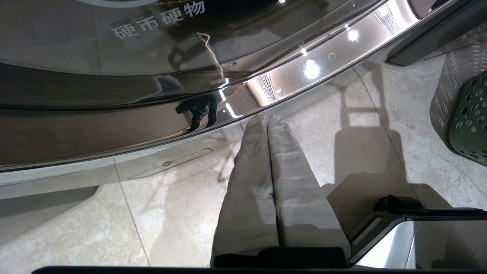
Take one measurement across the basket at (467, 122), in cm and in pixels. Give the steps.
True span ≈ 19.5 cm
Endpoints: (467, 81), (467, 158)
Span in pixels = 158 − 81 = 77 px
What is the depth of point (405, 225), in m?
0.362
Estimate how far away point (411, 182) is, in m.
0.625
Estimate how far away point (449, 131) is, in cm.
62.0
